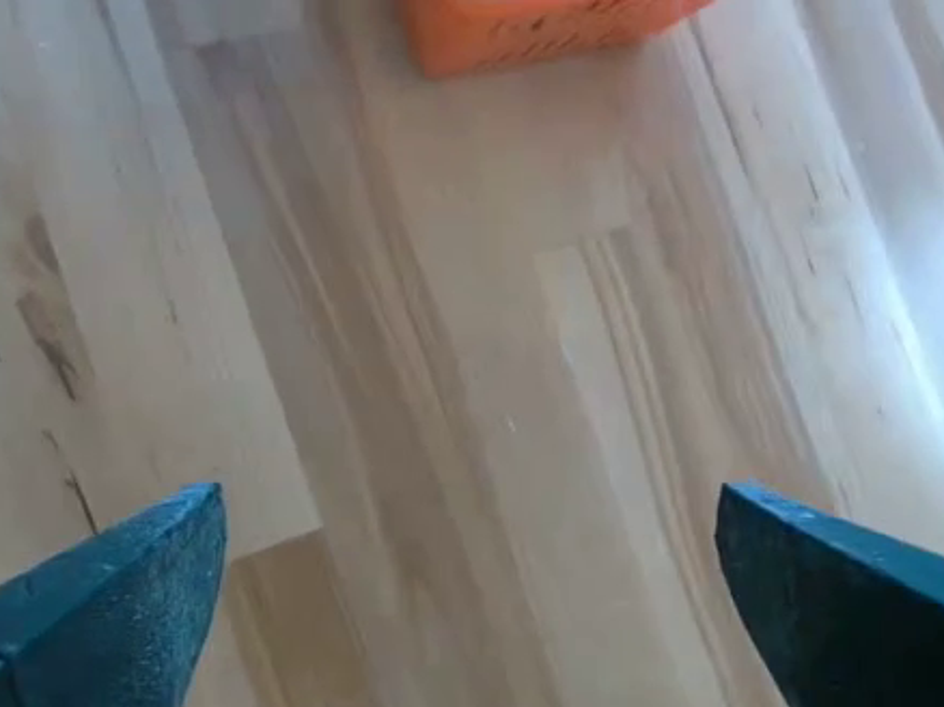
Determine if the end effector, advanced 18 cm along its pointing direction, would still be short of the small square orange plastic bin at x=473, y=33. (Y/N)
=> N
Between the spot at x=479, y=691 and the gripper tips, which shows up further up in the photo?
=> the gripper tips
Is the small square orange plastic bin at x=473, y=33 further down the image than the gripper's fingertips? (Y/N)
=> N
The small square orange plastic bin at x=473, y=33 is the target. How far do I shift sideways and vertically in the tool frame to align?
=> 0.7 cm to the right, 8.1 cm up
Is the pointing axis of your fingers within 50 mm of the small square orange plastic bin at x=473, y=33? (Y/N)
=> N
